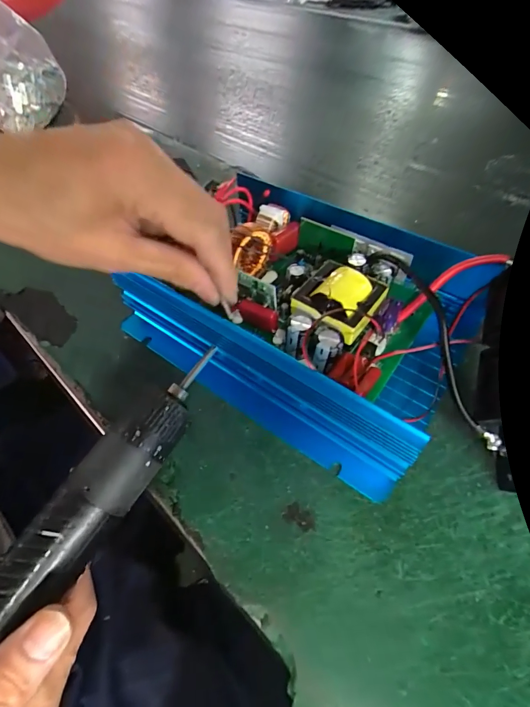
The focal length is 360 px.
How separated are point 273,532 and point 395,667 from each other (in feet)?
0.236

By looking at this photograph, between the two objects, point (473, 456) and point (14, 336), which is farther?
point (14, 336)

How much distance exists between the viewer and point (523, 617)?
0.156m

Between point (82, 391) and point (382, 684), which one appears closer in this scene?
point (382, 684)

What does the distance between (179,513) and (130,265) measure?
0.441 feet

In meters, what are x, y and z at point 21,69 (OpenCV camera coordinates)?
(-0.317, -0.370, 0.464)

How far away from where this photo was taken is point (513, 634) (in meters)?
0.153

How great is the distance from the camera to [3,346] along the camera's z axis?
0.782 meters

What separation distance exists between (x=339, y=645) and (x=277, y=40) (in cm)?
93.6

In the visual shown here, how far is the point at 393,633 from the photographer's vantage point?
155 millimetres

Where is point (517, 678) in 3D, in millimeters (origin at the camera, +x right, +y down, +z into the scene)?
(102, 131, 144)

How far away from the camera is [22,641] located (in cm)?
13.9

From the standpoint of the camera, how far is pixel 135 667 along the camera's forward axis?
0.278m

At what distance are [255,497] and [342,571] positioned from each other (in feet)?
0.179

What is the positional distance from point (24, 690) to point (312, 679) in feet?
0.366

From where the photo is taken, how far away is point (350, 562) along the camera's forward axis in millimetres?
173

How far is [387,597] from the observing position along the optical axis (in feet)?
0.536

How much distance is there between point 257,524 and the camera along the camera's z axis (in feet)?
0.608

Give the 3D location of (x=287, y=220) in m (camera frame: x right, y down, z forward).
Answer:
(0.017, -0.102, 0.274)

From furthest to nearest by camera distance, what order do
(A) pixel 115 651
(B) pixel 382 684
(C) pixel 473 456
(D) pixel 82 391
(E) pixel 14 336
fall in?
(E) pixel 14 336
(A) pixel 115 651
(D) pixel 82 391
(C) pixel 473 456
(B) pixel 382 684

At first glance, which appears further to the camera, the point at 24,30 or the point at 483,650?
the point at 24,30

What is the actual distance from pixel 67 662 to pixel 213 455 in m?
0.110

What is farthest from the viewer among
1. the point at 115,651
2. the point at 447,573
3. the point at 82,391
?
the point at 115,651
